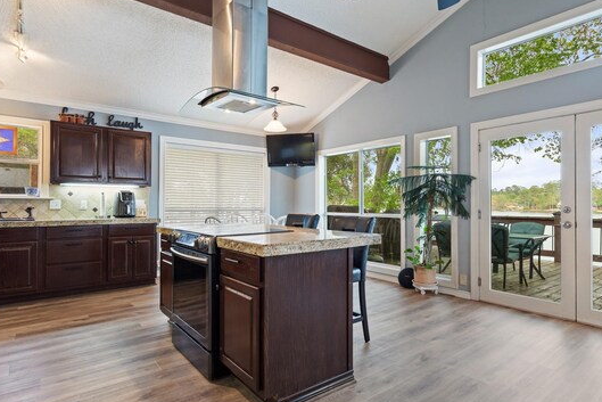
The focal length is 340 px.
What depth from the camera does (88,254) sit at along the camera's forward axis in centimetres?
415

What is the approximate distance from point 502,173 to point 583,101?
0.97 meters

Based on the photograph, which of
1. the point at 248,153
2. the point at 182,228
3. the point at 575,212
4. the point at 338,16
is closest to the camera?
the point at 182,228

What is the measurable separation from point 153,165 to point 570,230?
17.3 feet

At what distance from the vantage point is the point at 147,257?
457 centimetres

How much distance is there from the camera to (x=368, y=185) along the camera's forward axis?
5572 millimetres

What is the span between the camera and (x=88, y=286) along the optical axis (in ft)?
13.6

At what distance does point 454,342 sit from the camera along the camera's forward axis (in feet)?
9.06

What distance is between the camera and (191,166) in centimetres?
566

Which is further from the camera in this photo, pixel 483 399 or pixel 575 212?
pixel 575 212

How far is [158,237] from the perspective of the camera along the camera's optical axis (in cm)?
488

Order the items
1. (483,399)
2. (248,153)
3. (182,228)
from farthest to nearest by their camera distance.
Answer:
(248,153) → (182,228) → (483,399)

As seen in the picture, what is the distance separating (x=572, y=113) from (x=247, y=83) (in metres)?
3.11

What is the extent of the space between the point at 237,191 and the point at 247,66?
3.57 meters

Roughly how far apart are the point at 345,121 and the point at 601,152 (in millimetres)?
3424

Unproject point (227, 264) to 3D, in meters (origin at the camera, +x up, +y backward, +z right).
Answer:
(-0.39, -2.07, -0.45)

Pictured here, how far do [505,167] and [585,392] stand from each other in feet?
7.95

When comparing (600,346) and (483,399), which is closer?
(483,399)

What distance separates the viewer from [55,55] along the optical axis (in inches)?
149

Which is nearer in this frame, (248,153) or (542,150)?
(542,150)

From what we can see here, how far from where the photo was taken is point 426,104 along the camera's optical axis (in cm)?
458

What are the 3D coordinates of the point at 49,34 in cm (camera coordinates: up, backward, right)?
(171, -349, -258)

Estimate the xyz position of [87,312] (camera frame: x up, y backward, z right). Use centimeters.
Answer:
(-114, -349, -220)
